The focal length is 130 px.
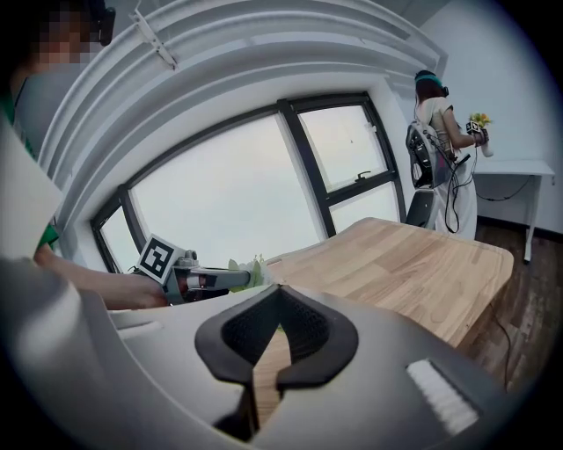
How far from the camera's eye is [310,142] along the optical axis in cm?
99.2

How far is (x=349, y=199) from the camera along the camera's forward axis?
3.631 ft

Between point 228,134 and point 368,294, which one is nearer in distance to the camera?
point 368,294

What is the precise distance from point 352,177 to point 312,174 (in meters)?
0.43

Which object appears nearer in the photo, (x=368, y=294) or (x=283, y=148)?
(x=368, y=294)

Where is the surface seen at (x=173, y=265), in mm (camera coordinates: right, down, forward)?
(-171, 73, 169)

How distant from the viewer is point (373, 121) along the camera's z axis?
980mm

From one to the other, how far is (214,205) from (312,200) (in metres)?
0.80

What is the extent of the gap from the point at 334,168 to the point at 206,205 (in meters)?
1.12

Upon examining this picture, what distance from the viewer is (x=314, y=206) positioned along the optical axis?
1.09 meters

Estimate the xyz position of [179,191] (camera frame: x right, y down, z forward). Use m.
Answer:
(-0.864, -0.239, 0.948)

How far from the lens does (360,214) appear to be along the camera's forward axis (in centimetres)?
114.2

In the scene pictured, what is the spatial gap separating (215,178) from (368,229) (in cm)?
111.9

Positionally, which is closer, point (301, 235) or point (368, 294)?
point (368, 294)

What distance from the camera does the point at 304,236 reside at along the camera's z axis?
1.13 m

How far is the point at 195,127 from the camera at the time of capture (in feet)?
2.51

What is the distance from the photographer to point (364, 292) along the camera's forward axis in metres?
0.32
